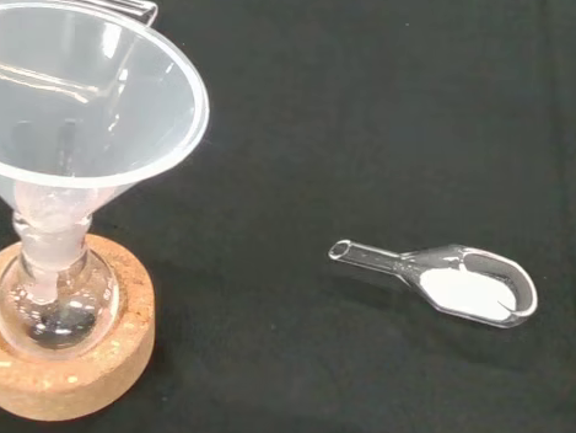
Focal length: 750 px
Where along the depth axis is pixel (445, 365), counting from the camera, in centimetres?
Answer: 36.4
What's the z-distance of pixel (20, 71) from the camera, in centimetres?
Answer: 25.5
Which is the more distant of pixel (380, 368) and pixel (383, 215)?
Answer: pixel (383, 215)
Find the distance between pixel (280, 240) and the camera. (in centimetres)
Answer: 39.8
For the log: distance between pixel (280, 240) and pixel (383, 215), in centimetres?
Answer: 6.3
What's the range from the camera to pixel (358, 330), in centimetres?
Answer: 37.0
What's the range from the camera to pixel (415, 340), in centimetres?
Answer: 37.1
